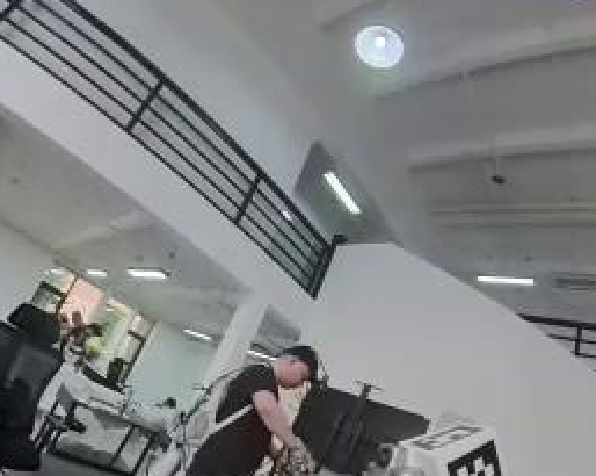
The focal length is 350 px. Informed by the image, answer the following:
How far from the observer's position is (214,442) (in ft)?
4.99

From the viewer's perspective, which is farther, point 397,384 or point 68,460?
point 397,384

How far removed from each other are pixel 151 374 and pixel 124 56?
4756 mm

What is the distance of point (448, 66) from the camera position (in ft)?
16.13

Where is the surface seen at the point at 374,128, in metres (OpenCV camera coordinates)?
(1.272, -1.762, 6.007)

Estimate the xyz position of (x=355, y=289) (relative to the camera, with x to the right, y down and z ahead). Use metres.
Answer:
(0.713, 0.605, 4.414)

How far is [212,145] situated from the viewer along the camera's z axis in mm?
3708

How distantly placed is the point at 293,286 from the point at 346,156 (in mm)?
2214

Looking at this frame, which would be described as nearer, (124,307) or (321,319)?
(321,319)

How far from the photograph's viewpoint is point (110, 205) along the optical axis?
3752 mm

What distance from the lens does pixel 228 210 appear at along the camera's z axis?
3.92 m

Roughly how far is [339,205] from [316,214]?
72.6cm

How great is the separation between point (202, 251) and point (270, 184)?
134.8 centimetres

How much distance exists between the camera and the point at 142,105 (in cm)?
310.2

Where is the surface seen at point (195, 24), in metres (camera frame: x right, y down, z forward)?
(-0.993, -2.490, 3.746)

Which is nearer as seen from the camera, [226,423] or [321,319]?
[226,423]

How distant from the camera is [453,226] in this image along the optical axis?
7626 mm

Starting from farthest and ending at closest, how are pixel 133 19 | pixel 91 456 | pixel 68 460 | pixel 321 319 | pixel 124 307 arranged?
pixel 124 307
pixel 321 319
pixel 133 19
pixel 91 456
pixel 68 460

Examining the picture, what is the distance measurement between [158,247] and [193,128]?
5.599 feet

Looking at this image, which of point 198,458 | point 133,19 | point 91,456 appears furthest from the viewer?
point 133,19

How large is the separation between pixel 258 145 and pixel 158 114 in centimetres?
143.0

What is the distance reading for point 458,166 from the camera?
6.32 m

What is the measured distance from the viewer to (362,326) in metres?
4.03
